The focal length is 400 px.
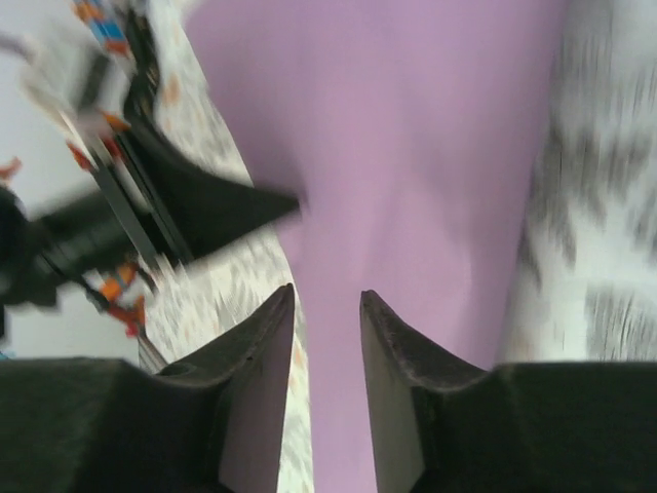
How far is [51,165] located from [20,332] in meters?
0.307

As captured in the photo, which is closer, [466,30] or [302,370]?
[466,30]

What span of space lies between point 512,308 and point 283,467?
11.60 inches

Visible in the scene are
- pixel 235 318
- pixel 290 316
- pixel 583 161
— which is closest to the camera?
pixel 290 316

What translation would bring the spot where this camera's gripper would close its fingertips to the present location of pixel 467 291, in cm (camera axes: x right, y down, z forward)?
(7.2, 0.5, 5.8)

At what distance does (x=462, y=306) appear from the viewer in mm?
211

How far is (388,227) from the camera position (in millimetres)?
248

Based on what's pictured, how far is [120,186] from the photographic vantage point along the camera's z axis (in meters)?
0.238

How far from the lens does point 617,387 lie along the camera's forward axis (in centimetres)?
3.3

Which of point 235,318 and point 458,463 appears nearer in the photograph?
point 458,463

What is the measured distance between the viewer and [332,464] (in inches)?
12.48

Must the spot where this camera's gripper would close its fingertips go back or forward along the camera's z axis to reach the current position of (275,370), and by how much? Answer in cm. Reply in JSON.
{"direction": "back", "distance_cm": 5.2}

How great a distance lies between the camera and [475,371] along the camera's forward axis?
0.243ft

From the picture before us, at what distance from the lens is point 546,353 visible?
178mm

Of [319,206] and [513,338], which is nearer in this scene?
[513,338]

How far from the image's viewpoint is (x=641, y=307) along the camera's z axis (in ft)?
0.488

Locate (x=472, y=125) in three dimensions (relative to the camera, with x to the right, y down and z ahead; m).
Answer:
(0.070, -0.059, 0.198)

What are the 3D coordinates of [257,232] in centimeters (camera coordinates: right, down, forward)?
(-5.0, -0.8, 27.6)

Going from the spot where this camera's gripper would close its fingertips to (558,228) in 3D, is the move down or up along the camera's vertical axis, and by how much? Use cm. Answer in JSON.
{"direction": "up", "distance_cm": 2.6}

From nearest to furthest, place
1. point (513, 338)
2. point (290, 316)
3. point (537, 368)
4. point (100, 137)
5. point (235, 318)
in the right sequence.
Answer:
point (537, 368) < point (290, 316) < point (513, 338) < point (100, 137) < point (235, 318)

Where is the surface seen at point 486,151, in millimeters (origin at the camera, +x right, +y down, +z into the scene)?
(75, -45, 193)

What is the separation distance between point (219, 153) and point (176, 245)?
0.215m

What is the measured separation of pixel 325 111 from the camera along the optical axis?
277mm

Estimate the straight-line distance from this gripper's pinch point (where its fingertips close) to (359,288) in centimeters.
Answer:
12.6

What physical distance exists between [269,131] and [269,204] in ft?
0.247

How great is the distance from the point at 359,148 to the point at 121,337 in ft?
2.548

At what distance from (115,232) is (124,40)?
681mm
